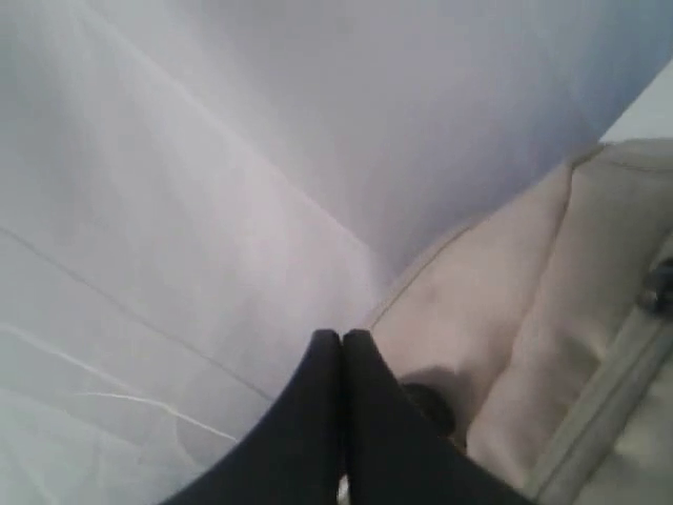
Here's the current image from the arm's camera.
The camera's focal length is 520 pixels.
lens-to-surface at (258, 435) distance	76 mm
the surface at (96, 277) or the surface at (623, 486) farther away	the surface at (96, 277)
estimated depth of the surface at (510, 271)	166 mm
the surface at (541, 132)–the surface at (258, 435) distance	476 mm
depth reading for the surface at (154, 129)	345 mm
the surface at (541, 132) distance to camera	488 mm
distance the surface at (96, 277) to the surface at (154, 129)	114 mm
